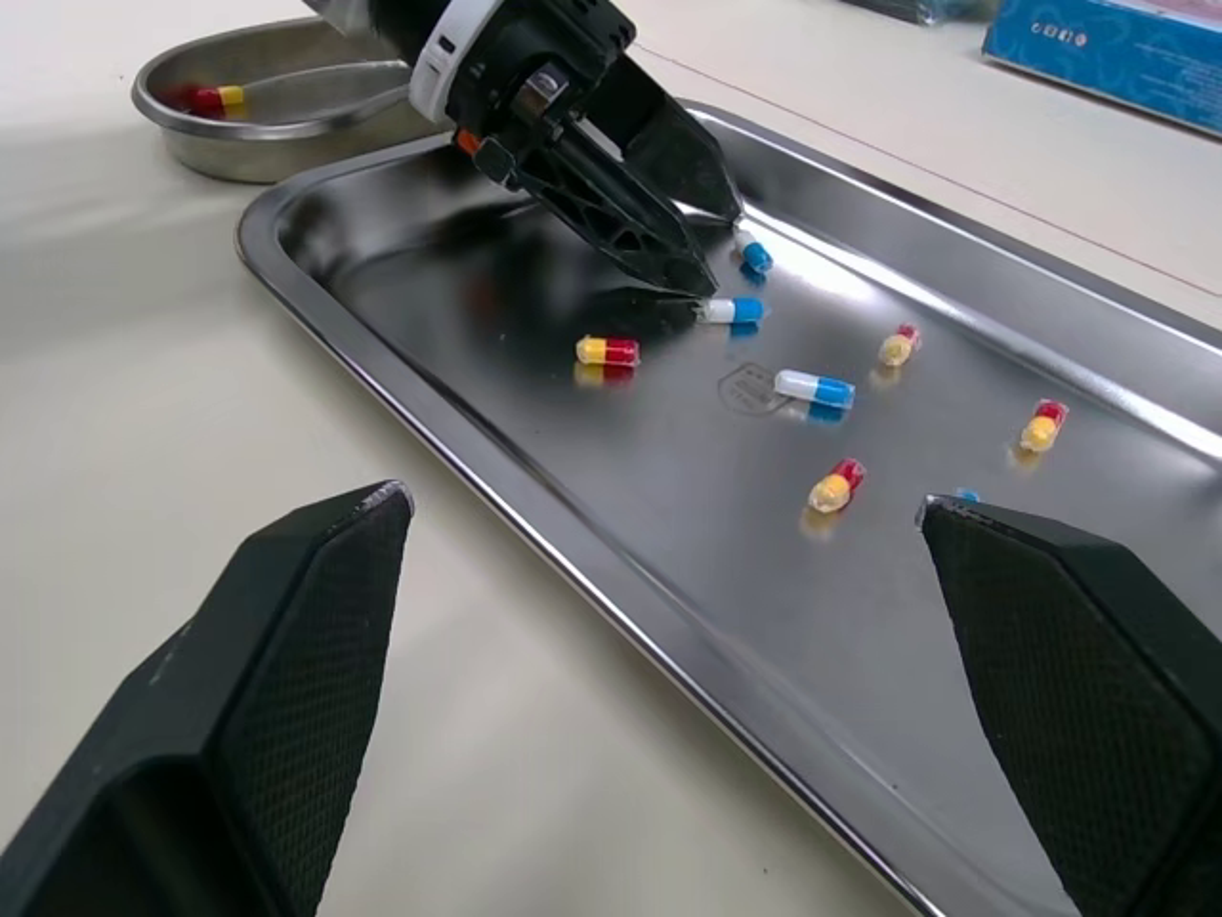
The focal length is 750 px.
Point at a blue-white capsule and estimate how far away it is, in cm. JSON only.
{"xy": [821, 390], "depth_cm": 22.1}
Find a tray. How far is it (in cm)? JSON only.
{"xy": [659, 482], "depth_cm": 19.4}
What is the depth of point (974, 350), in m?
0.25
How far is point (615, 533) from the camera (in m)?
0.18
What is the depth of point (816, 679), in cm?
15.6
